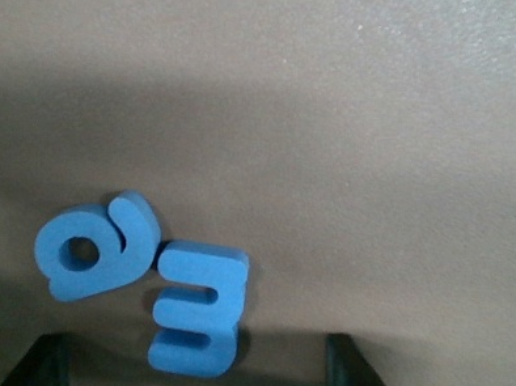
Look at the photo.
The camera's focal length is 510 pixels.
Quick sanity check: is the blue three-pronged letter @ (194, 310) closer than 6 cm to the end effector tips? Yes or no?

yes

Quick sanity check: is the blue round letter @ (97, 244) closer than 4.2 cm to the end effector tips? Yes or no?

no

